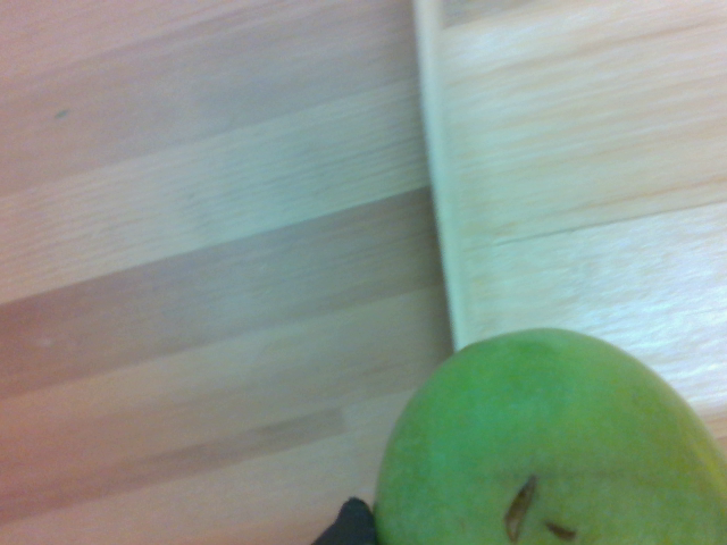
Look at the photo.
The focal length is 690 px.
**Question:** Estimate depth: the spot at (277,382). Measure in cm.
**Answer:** 32.0 centimeters

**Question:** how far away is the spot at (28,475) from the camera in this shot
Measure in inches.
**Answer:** 13.1 inches

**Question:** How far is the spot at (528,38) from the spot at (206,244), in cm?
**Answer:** 16.3 centimeters

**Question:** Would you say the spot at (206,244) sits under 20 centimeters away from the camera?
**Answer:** no

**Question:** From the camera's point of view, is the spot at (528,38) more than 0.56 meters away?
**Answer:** no

